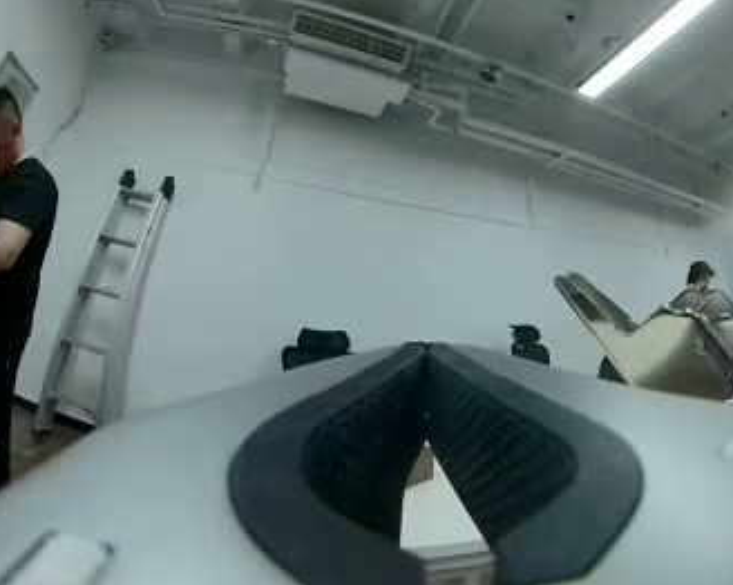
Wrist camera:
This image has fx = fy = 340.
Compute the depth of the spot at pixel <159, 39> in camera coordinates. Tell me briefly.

Estimated at 5.65m.

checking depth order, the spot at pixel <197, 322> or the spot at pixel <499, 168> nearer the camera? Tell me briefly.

The spot at pixel <197, 322> sits closer.

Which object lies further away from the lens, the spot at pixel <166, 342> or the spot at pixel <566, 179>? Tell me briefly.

The spot at pixel <566, 179> sits farther back.

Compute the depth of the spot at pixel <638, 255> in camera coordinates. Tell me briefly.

Depth: 8.28m.

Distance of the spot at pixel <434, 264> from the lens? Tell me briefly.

Roughly 6.82m.

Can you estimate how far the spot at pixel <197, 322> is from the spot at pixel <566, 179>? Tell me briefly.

It's about 9.41m.

